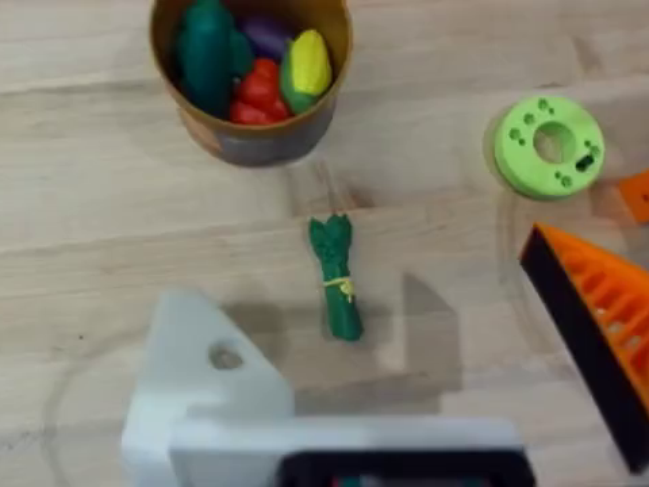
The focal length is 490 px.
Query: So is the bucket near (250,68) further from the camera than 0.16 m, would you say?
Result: yes
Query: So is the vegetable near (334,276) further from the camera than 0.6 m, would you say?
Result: no
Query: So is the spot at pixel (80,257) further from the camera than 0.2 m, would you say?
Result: yes
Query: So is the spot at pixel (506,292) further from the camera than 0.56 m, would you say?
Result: no
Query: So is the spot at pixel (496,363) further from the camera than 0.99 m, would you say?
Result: no
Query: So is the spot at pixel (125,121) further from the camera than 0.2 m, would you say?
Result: yes
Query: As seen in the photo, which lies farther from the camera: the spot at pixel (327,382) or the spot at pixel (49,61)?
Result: the spot at pixel (49,61)
